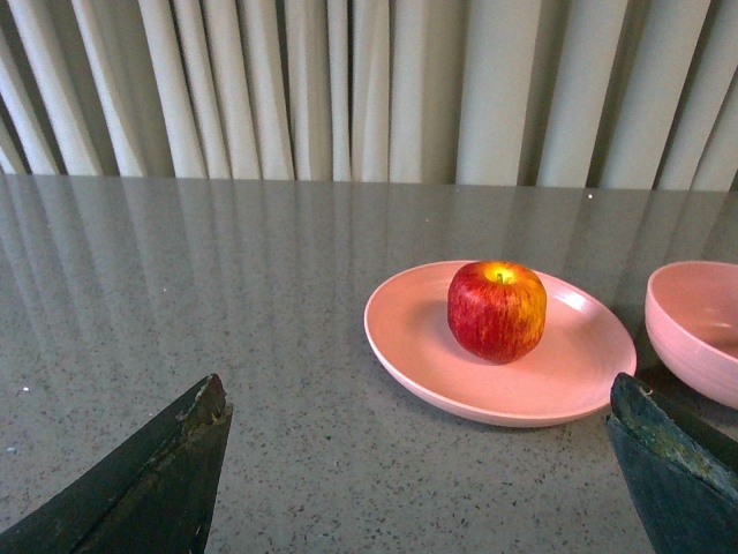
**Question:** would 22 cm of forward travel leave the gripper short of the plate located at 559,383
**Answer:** no

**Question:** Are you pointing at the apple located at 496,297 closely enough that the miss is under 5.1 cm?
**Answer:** no

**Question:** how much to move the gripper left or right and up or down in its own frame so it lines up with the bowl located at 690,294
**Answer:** right: 251 mm, down: 122 mm

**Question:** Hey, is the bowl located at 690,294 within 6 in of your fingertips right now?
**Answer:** no

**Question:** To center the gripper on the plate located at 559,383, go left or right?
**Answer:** right

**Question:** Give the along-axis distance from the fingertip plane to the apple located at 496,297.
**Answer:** 183 mm

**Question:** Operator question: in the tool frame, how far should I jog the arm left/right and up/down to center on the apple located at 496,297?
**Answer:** right: 76 mm, down: 91 mm

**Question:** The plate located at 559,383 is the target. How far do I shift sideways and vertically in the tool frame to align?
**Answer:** right: 124 mm, down: 149 mm

